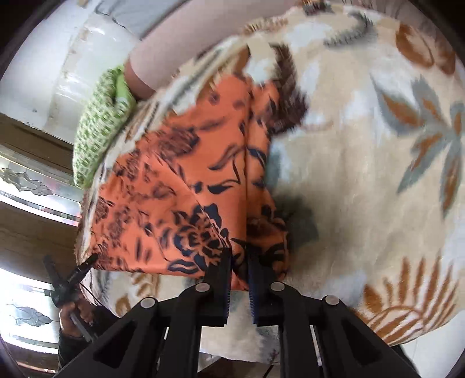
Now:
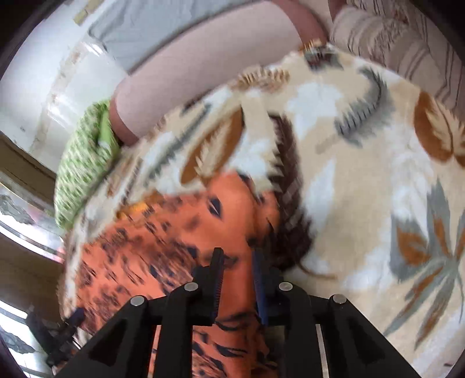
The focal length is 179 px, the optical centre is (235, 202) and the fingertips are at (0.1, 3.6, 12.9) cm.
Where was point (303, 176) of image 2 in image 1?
[297, 72]
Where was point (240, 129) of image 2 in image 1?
[247, 59]
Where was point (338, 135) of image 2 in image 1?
[325, 47]
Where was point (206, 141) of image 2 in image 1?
[218, 71]
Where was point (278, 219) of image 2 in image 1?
[278, 98]
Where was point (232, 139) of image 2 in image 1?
[240, 66]
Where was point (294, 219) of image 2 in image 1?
[292, 98]
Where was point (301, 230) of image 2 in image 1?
[298, 103]
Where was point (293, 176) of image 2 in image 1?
[290, 73]
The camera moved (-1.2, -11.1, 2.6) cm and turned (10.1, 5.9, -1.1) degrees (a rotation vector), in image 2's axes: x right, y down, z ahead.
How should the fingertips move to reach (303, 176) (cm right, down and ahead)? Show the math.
Match in image 1: (297, 72)
Lens distortion: too large to triangulate
Depth by eye: about 20.0 cm
Right of the camera: about 8.1 cm
Down from the camera: about -3.1 cm
From the fingertips = (right, down, depth) - fingertips = (8.1, -3.1, 20.0) - (0.1, 3.6, 12.9) = (8.0, -6.7, 7.1) cm
Between the fingers? no
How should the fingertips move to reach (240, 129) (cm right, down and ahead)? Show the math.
Match in image 1: (247, 59)
Lens distortion: too large to triangulate
Depth by eye: about 29.2 cm
Right of the camera: about 1.0 cm
Down from the camera: about -12.5 cm
From the fingertips = (right, down, depth) - fingertips = (1.0, -12.5, 29.2) - (0.1, 3.6, 12.9) = (0.9, -16.1, 16.3) cm
Between the fingers? no
